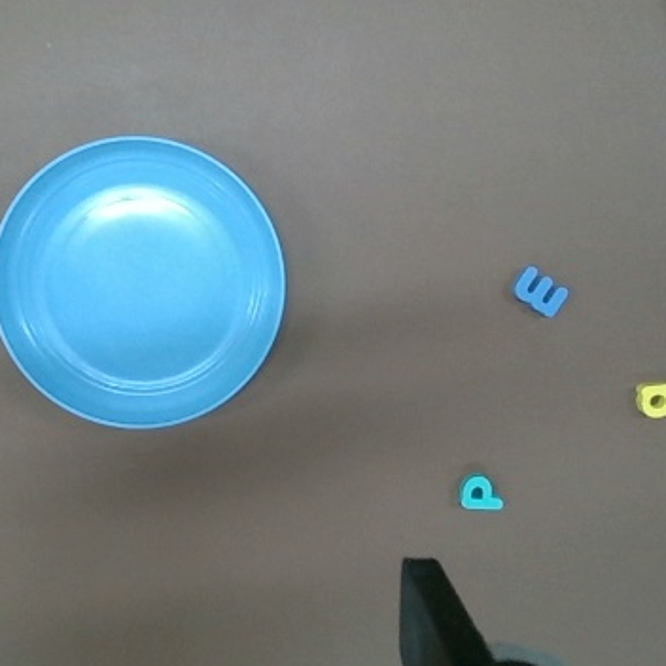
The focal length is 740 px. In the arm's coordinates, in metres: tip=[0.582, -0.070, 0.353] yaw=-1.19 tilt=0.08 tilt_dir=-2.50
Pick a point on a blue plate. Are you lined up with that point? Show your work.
Blue plate: at (140, 271)
Spot straight below the gripper: (208, 306)
Gap right in the picture ≈ -0.046 m
Gap up in the picture ≈ 0.026 m
Picture right, in the arm's axes = (cos(yaw), sin(yaw)) = (cos(-1.19), sin(-1.19)) = (0.372, -0.928)
Picture up, in the arm's axes = (-sin(yaw), cos(yaw)) = (0.928, 0.372)
Move = gap right * picture right + gap up * picture up = -0.046 * (0.372, -0.928) + 0.026 * (0.928, 0.372) = (0.007, 0.052) m
Target = tip + move = (0.582, -0.070) + (0.007, 0.052) = (0.589, -0.018) m
Length of the move = sqrt(0.007^2 + 0.052^2) = 0.052 m
Lined up (within 0.02 m)? 0.052 >= 0.02, so no
